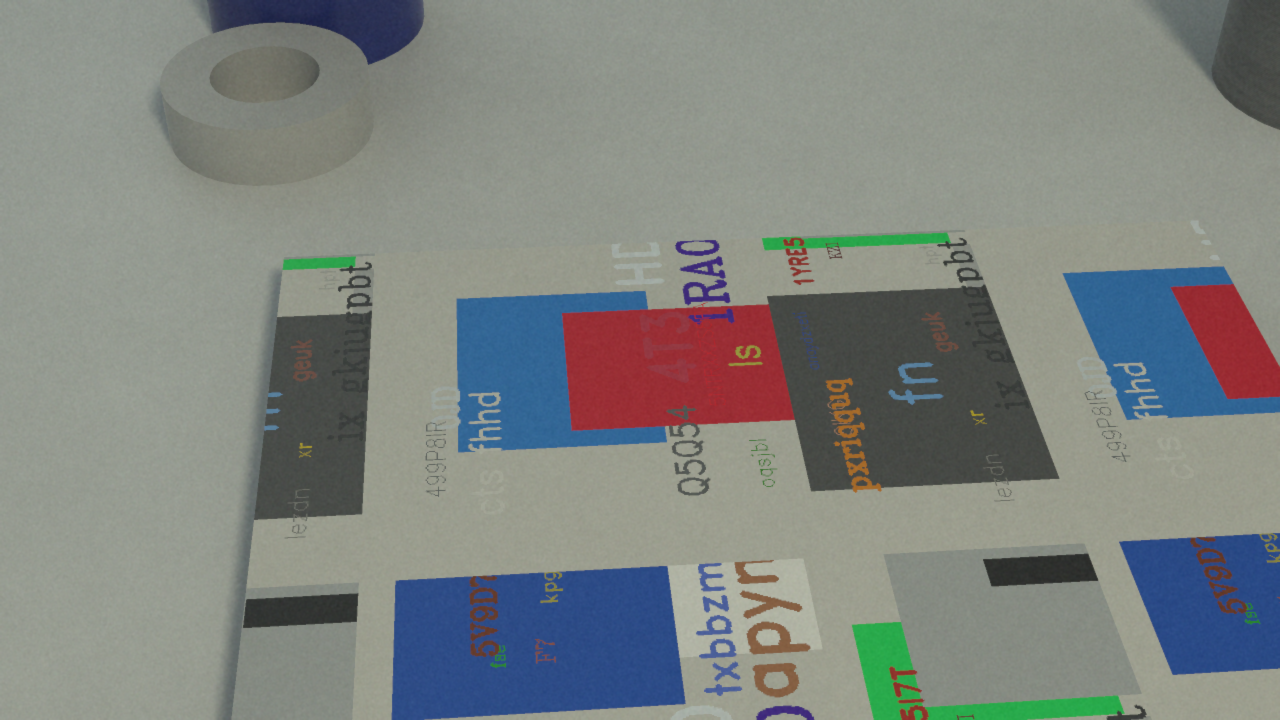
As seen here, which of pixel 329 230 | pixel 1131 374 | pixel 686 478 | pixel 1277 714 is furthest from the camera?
pixel 329 230

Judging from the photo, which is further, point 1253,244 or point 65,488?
point 1253,244

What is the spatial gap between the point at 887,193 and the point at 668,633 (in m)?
0.19

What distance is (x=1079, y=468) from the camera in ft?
1.31

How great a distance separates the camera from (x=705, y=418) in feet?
1.35

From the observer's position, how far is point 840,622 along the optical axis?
364 millimetres

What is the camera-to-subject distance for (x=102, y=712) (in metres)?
0.36

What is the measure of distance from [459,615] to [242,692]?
0.151 ft

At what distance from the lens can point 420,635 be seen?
0.36 m

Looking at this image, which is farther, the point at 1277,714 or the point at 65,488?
the point at 65,488

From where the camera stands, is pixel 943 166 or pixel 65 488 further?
pixel 943 166

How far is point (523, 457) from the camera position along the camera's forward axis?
0.40 m

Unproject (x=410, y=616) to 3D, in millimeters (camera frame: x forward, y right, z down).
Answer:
(364, -47, 53)

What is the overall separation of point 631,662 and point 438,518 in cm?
5.8

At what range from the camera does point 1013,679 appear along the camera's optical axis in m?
0.35

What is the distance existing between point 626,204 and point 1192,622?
0.21 meters

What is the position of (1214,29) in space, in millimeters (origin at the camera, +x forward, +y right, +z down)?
(585, 191, -110)

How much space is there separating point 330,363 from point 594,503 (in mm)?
80

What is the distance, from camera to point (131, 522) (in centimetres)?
40.5

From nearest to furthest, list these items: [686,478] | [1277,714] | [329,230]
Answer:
[1277,714], [686,478], [329,230]

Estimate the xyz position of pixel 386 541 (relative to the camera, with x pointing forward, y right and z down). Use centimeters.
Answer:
(38.0, -5.5, 3.9)

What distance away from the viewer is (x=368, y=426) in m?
0.41

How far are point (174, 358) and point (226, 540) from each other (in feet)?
0.22
